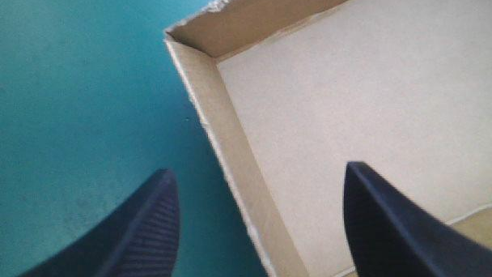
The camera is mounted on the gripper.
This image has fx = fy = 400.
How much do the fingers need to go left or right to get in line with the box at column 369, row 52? right: 0.085 metres
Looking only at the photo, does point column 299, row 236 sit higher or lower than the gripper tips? lower
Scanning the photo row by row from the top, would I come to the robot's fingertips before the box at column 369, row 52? no
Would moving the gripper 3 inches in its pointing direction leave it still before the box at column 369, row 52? yes
